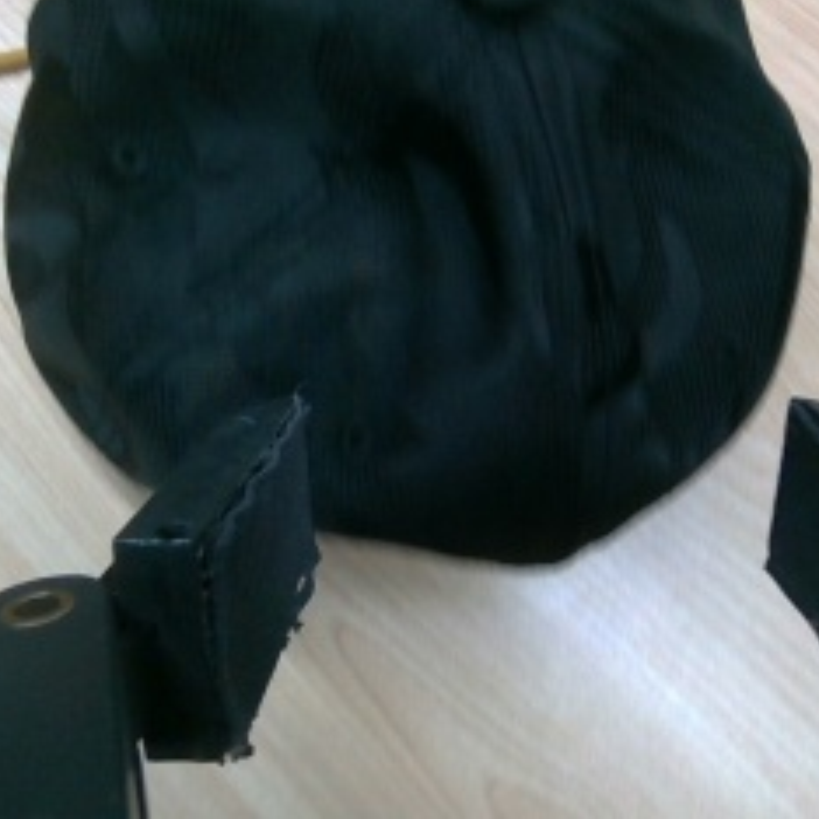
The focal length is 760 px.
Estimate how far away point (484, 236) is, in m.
0.122
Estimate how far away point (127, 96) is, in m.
0.135
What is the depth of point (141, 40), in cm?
12.8
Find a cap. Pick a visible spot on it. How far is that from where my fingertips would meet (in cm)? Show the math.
Where the fingertips would meet: at (538, 442), depth ≈ 11.2 cm
Cap: at (421, 243), depth ≈ 12.7 cm
Forward = object depth - fingertip depth = 12.7 - 11.2 = 1.5 cm
Right of the fingertips ≈ -1.8 cm
Down from the fingertips ≈ -3.2 cm
Total distance = √(forward² + right² + down²) = √(1.5² + (-1.8)² + (-3.2)²) = 4.0 cm
